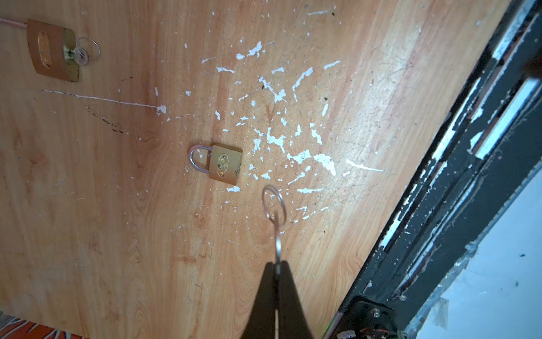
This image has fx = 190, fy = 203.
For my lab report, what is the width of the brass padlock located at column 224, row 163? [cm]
I'd say 4.5 cm.

